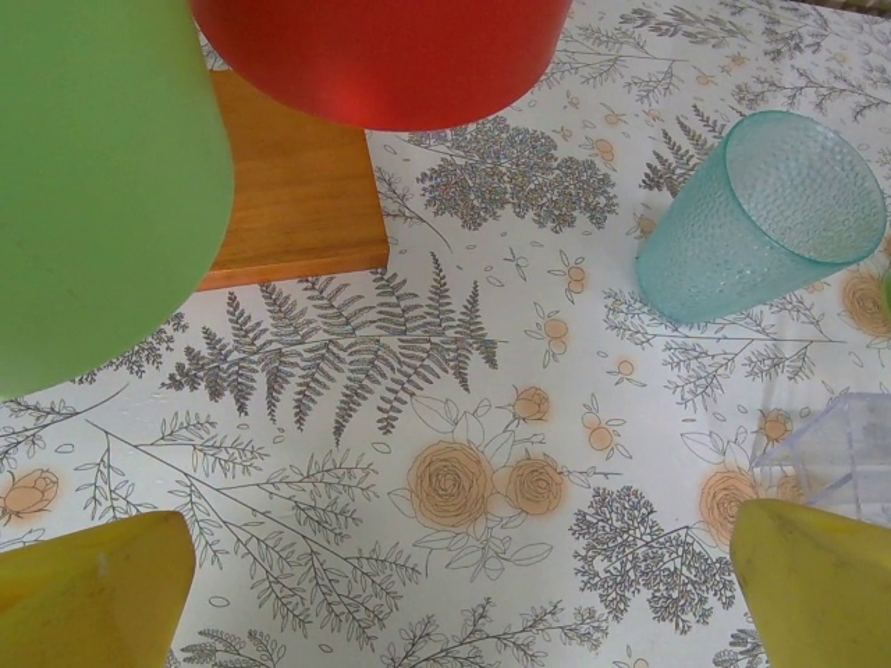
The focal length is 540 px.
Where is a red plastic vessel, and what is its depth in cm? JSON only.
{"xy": [376, 56], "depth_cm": 9.2}
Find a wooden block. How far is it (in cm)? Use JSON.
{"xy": [293, 195], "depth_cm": 26.9}
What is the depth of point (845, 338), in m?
0.325
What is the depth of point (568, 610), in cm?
24.2
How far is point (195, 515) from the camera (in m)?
0.228
